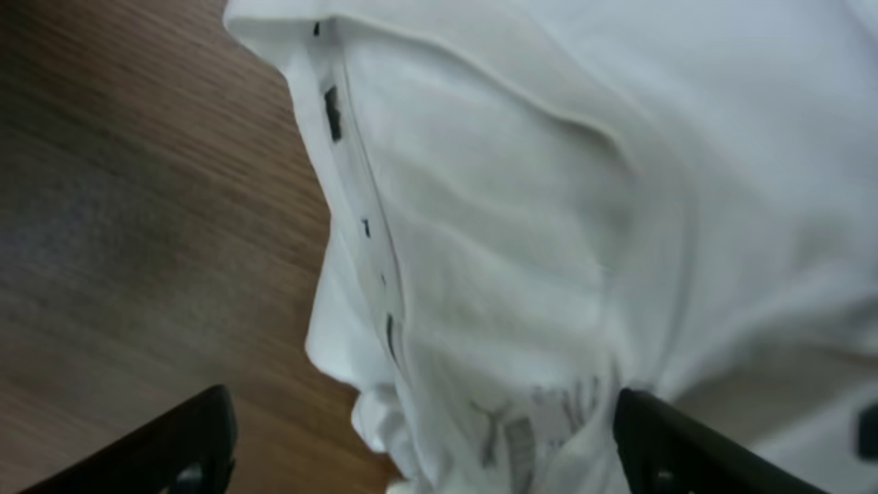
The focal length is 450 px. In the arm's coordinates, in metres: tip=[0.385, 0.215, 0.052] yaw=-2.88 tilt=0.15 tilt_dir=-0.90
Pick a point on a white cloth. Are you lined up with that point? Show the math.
White cloth: pixel (598, 166)
Going straight down, the gripper lands at: (445, 304)
Gap right in the picture ≈ 0.045 m
Gap up in the picture ≈ 0.045 m
Picture right, in the arm's axes = (cos(yaw), sin(yaw)) = (cos(-2.88), sin(-2.88)) = (-0.966, -0.259)
Picture up, in the arm's axes = (-sin(yaw), cos(yaw)) = (0.259, -0.966)
Move = gap right × picture right + gap up × picture up = 0.045 × (-0.966, -0.259) + 0.045 × (0.259, -0.966) = (-0.032, -0.055) m
Goal = tip + move = (0.385, 0.215) + (-0.032, -0.055) = (0.353, 0.160) m
Length of the move = √((-0.032)² + (-0.055)²) = 0.064 m
Lined up (within 0.02 m)? 0.064 ≥ 0.02, so no
